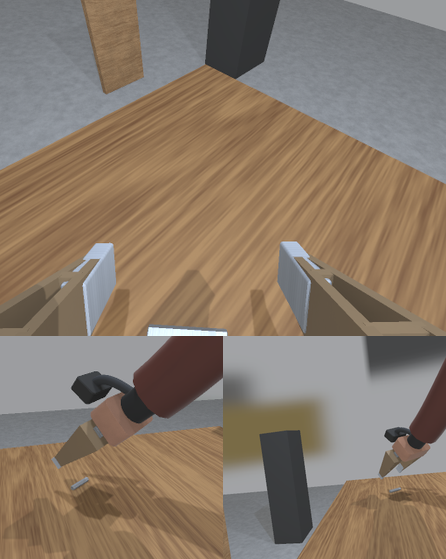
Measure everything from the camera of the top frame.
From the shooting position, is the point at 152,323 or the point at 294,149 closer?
the point at 152,323

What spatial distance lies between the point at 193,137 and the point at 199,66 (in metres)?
2.124

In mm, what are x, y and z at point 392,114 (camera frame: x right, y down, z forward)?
(1240, -384, 2056)

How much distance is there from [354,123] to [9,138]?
7.177ft

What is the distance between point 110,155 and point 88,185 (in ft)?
0.114

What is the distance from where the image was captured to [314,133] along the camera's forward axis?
0.891 ft

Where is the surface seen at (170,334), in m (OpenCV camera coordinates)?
(-0.027, 0.086, 0.130)

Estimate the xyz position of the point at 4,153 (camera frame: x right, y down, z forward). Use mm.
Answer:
(-1182, -78, 1327)

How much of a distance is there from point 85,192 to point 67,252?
0.048 m

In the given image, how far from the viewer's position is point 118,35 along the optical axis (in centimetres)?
163.3

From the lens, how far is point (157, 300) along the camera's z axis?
0.481ft

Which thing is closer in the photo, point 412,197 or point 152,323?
point 152,323

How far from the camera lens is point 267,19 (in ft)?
6.677

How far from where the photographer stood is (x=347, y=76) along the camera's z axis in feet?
7.806

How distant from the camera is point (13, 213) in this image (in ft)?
0.552

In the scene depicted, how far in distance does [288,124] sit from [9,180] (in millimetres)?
250

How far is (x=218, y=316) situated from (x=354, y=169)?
0.574 ft

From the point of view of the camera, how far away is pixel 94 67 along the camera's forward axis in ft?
6.532

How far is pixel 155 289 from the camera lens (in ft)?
0.493

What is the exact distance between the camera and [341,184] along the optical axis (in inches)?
9.04
